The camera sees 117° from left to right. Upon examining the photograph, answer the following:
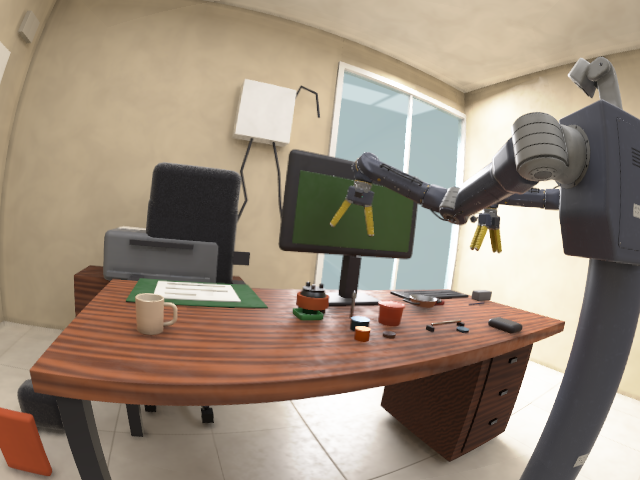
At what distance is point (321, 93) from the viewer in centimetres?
268.7

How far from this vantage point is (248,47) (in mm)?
2362

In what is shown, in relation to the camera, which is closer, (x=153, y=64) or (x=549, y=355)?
(x=153, y=64)

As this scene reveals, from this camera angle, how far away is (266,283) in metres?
2.639

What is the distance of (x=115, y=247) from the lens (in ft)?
4.984

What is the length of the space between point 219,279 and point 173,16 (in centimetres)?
229.9

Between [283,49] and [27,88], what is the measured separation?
2.343 metres

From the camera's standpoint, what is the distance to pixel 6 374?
1085 mm

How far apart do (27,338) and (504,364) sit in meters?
3.088

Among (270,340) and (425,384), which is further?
(425,384)

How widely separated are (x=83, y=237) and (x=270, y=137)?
1.707m

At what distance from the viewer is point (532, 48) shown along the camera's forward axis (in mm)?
2118

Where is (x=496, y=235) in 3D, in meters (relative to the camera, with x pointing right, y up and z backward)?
(0.731, 0.019, -1.162)

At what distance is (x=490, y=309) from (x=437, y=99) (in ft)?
9.220

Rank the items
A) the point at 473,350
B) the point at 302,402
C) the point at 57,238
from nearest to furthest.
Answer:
the point at 473,350 < the point at 302,402 < the point at 57,238

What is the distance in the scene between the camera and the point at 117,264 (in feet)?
5.020

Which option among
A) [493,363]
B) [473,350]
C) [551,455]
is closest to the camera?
[551,455]

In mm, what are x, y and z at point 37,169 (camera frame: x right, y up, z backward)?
(-2245, 560, -1740)

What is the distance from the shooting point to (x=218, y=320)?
88.6cm

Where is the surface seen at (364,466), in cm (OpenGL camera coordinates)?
(20.4, -103.9, -117.3)

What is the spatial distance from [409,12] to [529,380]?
328.4cm

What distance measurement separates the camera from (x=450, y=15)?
2048 millimetres

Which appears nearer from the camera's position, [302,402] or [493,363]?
[493,363]
